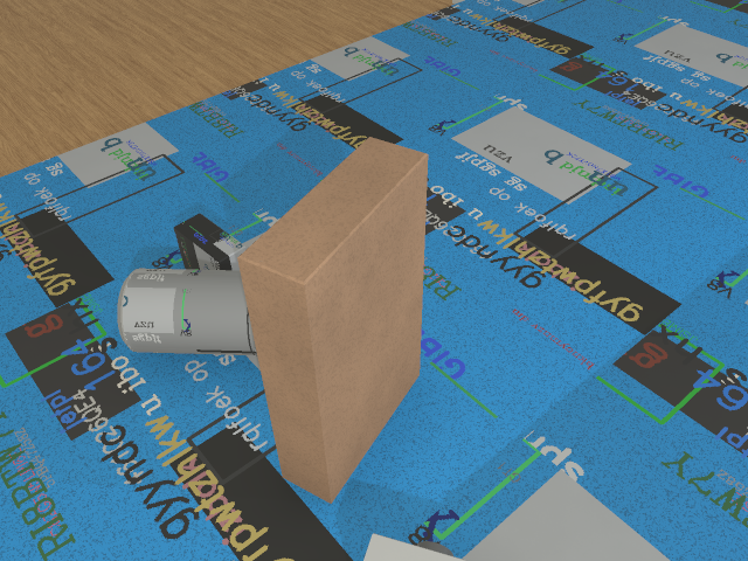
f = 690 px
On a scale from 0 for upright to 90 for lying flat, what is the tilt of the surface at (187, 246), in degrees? 1
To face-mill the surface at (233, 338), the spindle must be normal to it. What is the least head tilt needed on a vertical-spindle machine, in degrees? 80
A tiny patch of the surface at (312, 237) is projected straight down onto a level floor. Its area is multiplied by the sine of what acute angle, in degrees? 90
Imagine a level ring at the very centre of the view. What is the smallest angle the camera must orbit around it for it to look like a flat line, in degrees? 43
